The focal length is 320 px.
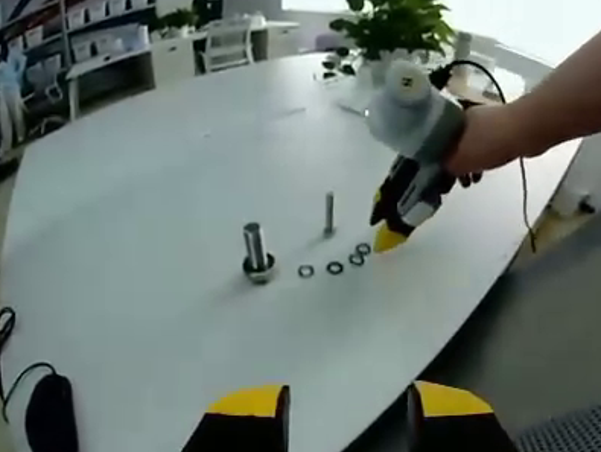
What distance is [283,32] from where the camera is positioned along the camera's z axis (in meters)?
3.187

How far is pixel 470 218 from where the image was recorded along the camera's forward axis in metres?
0.429

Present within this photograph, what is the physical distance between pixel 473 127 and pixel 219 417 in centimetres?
27.7

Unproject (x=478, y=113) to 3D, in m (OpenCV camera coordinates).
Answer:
(0.154, -0.102, 0.240)

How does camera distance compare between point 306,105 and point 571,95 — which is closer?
point 571,95

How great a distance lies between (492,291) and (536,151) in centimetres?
19.8

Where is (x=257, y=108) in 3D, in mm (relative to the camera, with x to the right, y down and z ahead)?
(-115, -301, 788)

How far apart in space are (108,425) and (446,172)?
40.3 cm

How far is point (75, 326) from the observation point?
1.007 feet

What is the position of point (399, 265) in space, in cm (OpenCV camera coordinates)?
(11.6, 4.7, 36.5)

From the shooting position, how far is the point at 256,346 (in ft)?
0.967

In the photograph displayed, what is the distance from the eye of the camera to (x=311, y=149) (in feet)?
1.945

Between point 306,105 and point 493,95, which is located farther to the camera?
point 493,95

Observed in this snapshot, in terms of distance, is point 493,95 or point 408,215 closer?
point 408,215

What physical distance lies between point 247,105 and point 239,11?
15.659 ft

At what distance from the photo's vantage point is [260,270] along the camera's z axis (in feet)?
1.136

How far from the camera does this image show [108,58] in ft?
8.508

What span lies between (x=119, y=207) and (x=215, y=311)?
0.953ft

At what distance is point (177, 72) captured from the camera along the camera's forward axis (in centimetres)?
298.2

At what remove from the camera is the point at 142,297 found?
0.341 metres

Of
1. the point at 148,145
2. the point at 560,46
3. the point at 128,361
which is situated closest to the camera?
the point at 128,361

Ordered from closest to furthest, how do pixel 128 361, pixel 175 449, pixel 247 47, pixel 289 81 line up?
pixel 175 449 < pixel 128 361 < pixel 289 81 < pixel 247 47

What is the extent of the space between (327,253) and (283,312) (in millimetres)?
97
